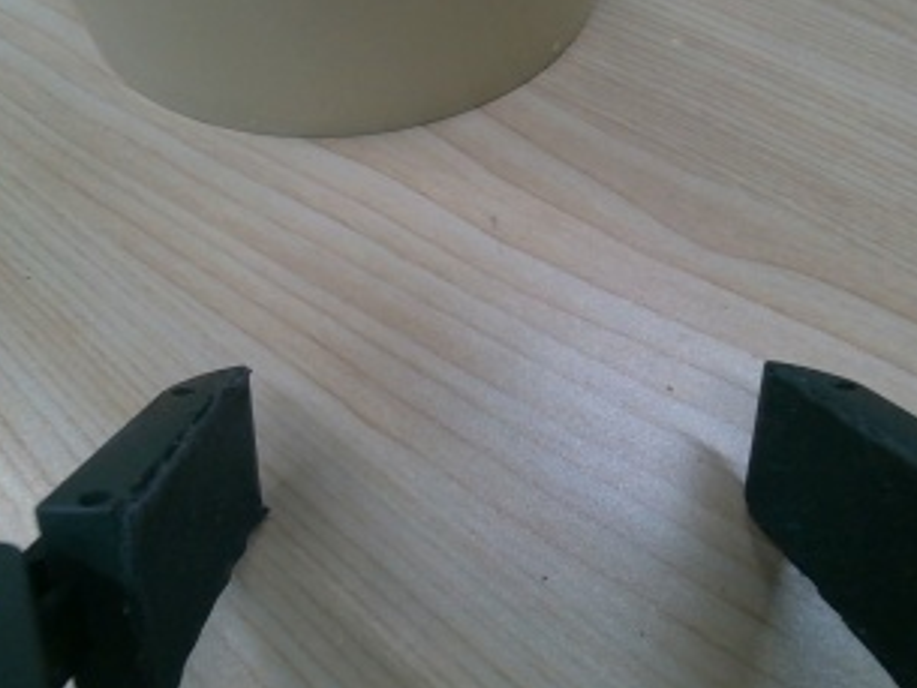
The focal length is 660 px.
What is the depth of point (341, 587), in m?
0.096
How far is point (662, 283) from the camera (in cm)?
12.3
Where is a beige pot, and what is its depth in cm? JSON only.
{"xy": [314, 64], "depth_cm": 12.6}
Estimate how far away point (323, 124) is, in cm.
13.8
